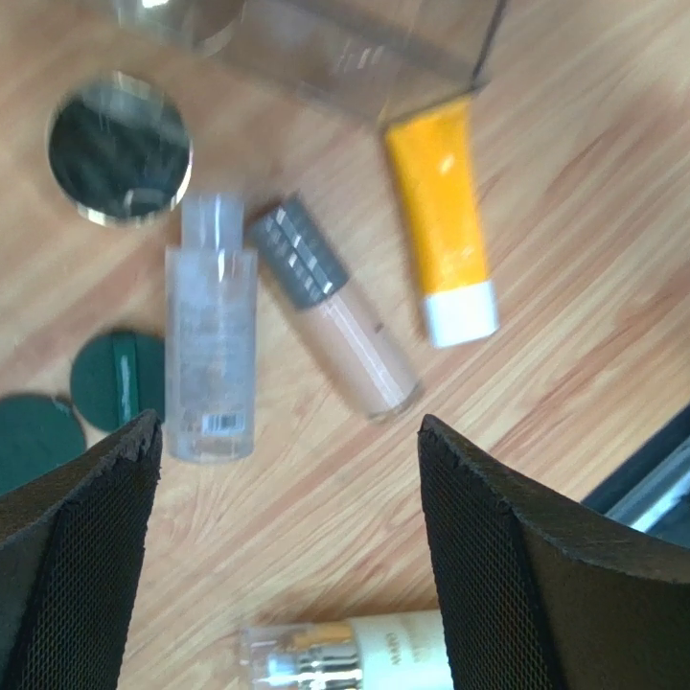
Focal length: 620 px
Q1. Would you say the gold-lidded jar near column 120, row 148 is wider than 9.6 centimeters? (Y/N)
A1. N

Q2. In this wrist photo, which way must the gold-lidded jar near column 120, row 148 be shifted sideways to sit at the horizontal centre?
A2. right

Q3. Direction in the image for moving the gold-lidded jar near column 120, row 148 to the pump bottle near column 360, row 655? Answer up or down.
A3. down

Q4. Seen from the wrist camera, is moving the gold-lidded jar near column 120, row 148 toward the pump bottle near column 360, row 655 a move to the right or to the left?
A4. right

